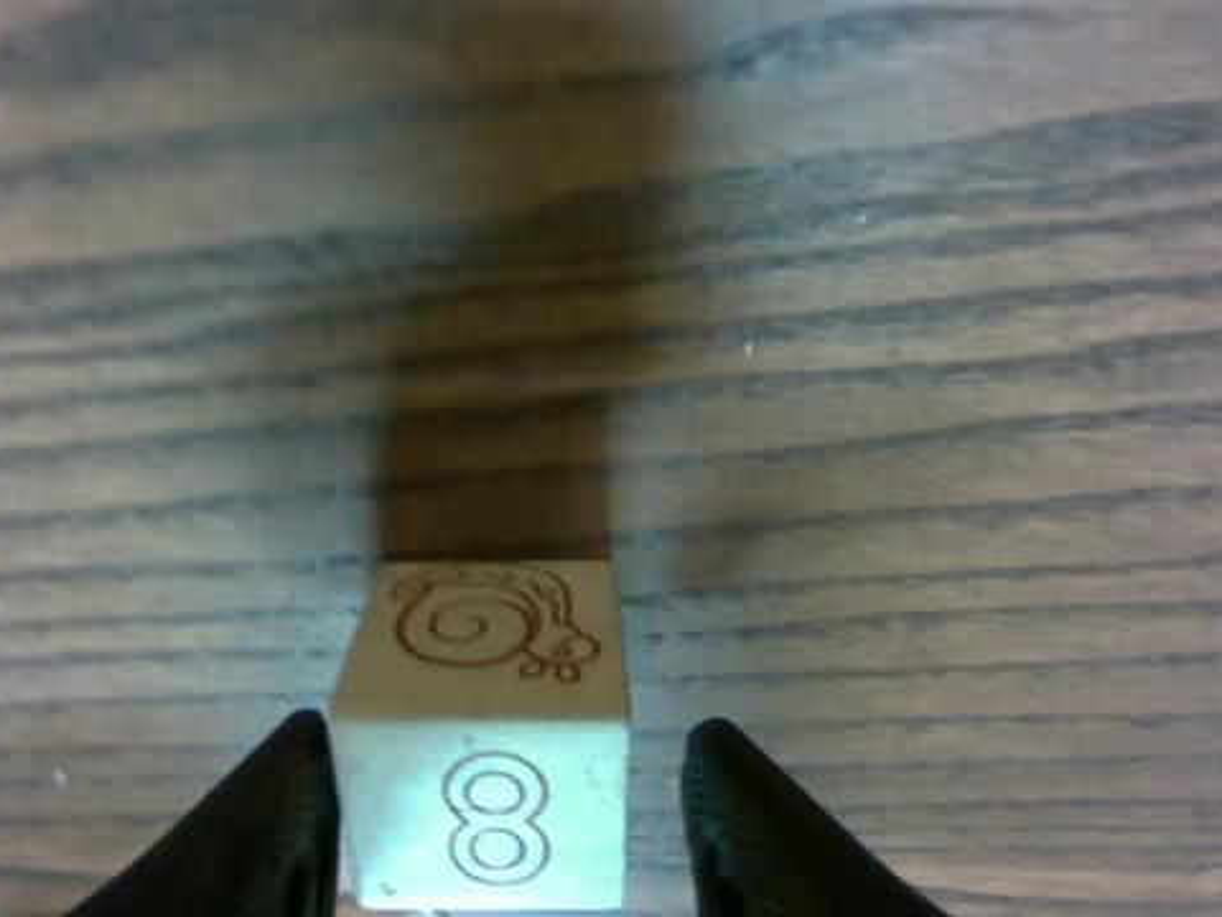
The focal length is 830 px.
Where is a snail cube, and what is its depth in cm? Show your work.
Pixel: (479, 709)
Endpoints: (334, 734), (627, 734)
Span in pixels = 627 - 334 = 293 px
Physical span ≈ 2.9 cm
Distance = focal length · physical span / span in pixels = 830 · 2.9 / 293 = 8.2 cm
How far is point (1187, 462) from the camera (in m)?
0.102
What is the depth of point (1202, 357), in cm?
9.6
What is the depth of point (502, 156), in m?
0.089
